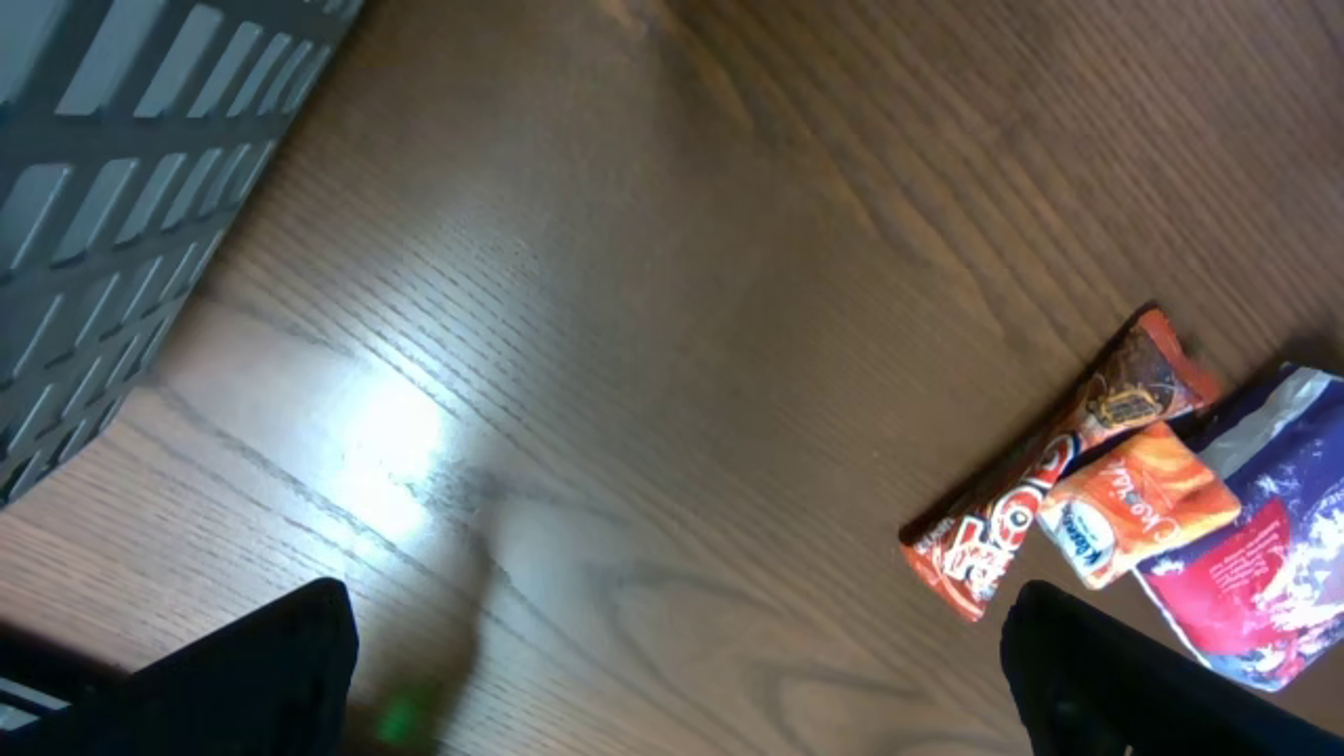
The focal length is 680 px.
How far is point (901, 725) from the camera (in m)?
0.404
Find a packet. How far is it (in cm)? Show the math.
Position in the image: (1141, 387)
Edges: (928, 584), (1181, 349)
Apparent span = sqrt((1181 - 928)^2 + (584 - 349)^2) = 345 px
Real span: about 17.0 cm
Depth = focal length * real span / apparent span = 680 * 17.0 / 345 = 33.5 cm
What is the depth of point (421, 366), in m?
0.306
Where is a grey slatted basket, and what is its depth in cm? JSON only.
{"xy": [156, 87], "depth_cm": 13.6}
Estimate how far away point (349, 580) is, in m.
0.333
